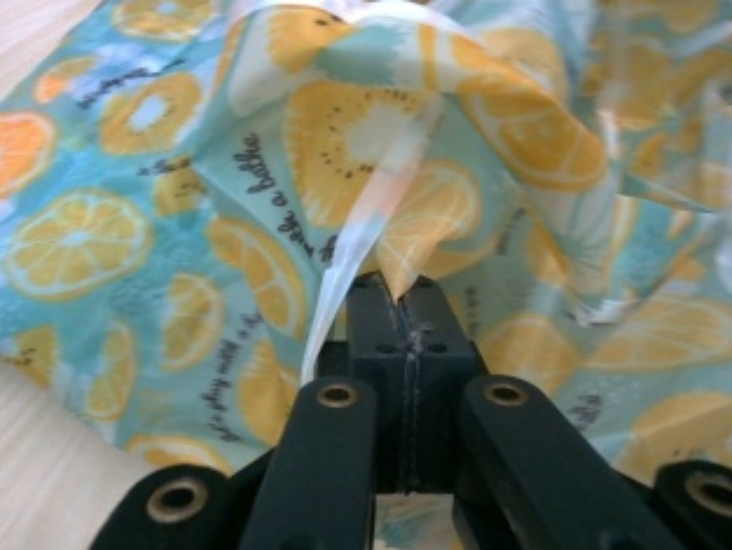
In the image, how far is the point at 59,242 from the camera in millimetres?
182

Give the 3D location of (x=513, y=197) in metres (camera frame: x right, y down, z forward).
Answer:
(0.037, -0.019, 0.129)

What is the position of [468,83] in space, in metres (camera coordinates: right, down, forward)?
(0.021, -0.039, 0.104)

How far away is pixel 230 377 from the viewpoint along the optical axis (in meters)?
0.165

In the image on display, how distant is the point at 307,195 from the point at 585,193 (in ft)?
0.230

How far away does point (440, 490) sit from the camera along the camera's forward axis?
0.264 feet

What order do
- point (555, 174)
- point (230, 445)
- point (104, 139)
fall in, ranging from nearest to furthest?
1. point (555, 174)
2. point (230, 445)
3. point (104, 139)

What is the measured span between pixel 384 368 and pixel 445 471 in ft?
0.063

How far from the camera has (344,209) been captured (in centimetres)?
11.7

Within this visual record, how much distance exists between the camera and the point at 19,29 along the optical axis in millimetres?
316

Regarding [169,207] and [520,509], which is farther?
[169,207]

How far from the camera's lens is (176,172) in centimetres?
19.0

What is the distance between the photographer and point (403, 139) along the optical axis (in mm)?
113

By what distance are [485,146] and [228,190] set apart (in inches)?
2.57

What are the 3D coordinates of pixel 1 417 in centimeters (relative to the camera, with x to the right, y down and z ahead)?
(-14.3, 5.6, 19.2)

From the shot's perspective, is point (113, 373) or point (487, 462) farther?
point (113, 373)

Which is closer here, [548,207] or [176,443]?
[548,207]

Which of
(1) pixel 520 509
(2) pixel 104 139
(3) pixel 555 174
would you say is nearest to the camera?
(1) pixel 520 509

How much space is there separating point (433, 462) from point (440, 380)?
13 mm

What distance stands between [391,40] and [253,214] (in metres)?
0.052

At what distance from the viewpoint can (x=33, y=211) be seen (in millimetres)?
189

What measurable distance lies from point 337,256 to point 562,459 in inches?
2.48

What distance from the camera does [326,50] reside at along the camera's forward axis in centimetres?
10.5
